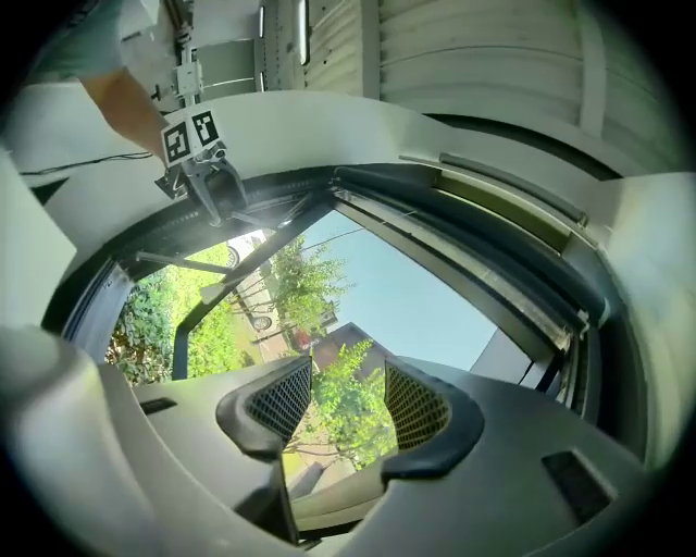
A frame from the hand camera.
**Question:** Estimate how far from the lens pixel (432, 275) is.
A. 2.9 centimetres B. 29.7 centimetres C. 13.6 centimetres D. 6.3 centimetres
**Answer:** B

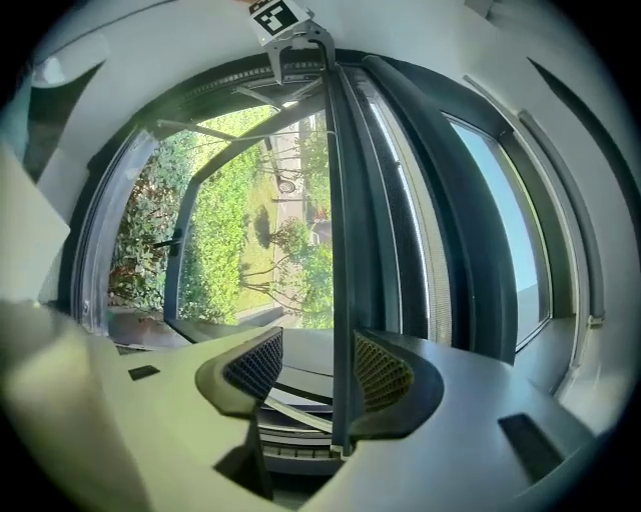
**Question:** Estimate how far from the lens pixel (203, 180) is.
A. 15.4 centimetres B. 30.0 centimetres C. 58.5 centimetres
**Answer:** C

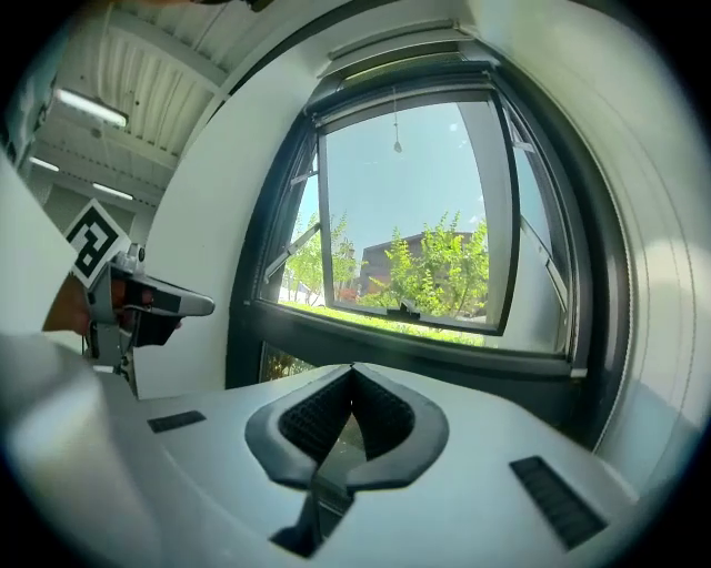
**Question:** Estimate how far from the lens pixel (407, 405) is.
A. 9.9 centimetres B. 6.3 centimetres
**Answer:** B

